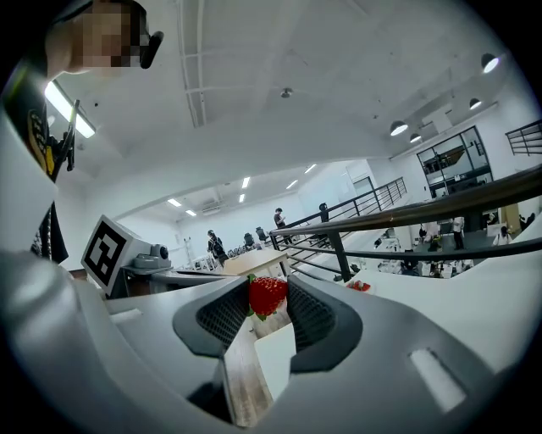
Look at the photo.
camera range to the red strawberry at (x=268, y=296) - 0.09 meters.
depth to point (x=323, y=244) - 3.11 meters.
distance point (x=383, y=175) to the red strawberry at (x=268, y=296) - 6.66 meters.
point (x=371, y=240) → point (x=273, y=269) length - 2.78 meters.
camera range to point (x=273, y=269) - 2.51 meters.
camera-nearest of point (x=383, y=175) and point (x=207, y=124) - Point (x=207, y=124).
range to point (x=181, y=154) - 1.95 meters.
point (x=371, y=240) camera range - 2.96 meters.
